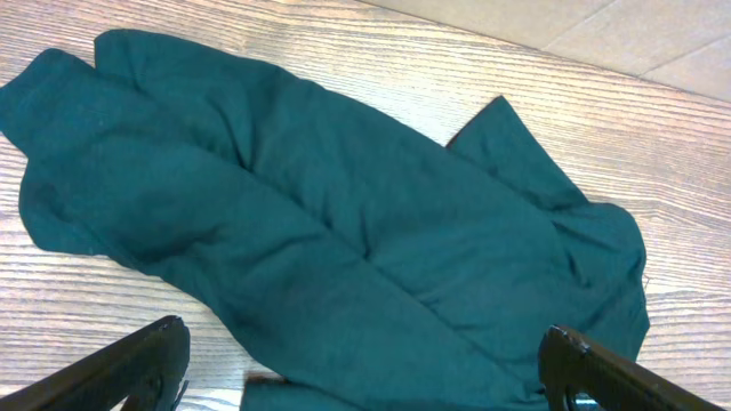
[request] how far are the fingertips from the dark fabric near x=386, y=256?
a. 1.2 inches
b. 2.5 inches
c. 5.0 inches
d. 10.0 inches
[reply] d.
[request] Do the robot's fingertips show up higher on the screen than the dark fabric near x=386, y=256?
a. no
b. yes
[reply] a.
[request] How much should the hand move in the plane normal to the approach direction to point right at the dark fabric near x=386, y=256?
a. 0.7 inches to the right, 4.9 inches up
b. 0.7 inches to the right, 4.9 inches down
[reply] b.
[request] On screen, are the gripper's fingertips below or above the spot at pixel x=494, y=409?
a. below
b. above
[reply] b.
